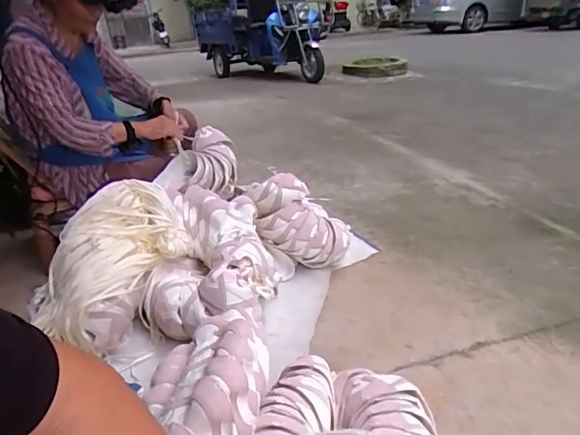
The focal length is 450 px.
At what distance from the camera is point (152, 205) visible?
1.176 m

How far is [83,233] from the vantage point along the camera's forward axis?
3.583 ft

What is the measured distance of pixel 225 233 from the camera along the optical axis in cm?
120.8

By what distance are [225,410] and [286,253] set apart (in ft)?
2.540

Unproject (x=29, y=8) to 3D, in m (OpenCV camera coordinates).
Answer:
(-0.768, -0.617, 1.326)

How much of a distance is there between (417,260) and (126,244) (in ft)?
2.995

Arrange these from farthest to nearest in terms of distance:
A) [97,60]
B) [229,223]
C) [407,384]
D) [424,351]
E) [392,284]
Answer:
[97,60] > [392,284] > [229,223] > [424,351] > [407,384]

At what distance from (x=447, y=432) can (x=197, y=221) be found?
79.6cm

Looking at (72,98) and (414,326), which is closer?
(414,326)

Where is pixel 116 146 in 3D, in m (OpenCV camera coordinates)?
(-0.533, -0.217, 1.377)

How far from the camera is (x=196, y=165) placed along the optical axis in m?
1.453

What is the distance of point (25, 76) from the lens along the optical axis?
4.041ft

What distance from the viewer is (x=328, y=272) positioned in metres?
1.399

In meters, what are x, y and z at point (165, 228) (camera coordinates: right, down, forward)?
(-0.325, 0.029, 1.166)

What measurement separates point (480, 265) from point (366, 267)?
1.178 ft

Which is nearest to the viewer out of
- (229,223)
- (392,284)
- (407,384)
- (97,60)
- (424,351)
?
(407,384)

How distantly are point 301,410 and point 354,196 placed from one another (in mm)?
1368

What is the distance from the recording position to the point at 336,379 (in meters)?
0.879

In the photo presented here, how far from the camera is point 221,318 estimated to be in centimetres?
82.1

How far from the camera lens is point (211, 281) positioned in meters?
1.042

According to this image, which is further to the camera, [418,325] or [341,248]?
[341,248]

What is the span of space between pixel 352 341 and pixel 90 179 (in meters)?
0.924

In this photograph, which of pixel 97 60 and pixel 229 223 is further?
pixel 97 60
